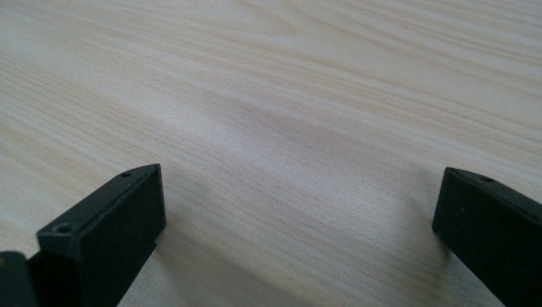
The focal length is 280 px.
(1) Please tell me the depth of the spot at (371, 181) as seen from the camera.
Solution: 0.118 m
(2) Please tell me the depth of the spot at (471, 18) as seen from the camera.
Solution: 0.159 m
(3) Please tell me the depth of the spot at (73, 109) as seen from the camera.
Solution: 0.139 m
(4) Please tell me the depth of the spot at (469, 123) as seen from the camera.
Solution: 0.128 m
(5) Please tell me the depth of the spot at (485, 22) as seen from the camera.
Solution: 0.157 m
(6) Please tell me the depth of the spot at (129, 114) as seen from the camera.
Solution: 0.136 m
